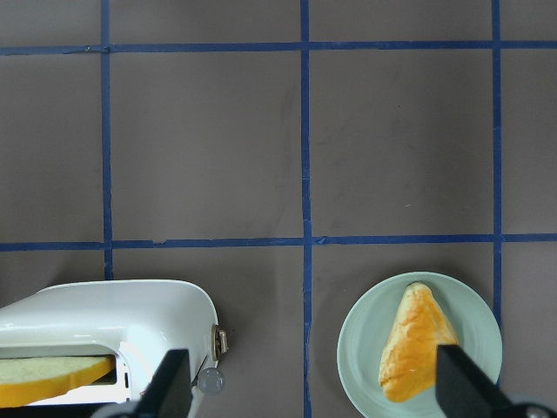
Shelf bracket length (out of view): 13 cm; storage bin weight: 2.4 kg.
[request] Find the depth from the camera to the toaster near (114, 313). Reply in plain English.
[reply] From the lens, the toaster near (114, 313) is about 36.0 cm away.
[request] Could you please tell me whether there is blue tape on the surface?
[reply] Yes, blue tape forms a grid on the surface.
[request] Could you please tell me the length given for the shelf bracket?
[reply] 13 cm
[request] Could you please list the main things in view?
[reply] White toaster, bread-like slice, plate, golden pastry-like item, blue tape lines, dark gripper fingers
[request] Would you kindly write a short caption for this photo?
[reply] A tabletop scene with toy-like food
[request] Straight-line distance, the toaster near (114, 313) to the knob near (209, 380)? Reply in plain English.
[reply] The direct distance between the toaster near (114, 313) and the knob near (209, 380) works out to 10.4 cm.
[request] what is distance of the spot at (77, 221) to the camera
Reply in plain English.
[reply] From the lens, the spot at (77, 221) is about 49.3 cm away.
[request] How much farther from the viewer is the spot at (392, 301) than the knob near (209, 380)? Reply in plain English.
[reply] Taking the knob near (209, 380) as the reference, the spot at (392, 301) is farther away by 13.8 cm.
